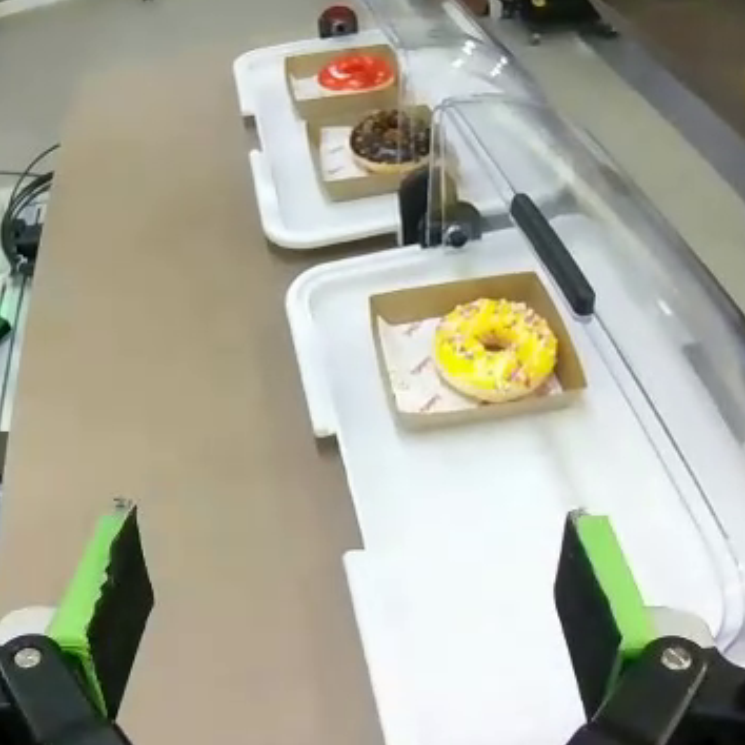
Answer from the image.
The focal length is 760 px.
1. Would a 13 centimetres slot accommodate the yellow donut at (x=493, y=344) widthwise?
yes
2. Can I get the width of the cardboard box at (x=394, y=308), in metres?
approximately 0.149 metres
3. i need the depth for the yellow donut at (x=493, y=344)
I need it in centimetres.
approximately 57.6 centimetres
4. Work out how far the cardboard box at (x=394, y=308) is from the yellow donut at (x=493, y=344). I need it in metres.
approximately 0.090 metres
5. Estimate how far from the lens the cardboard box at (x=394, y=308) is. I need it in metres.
approximately 0.622 metres
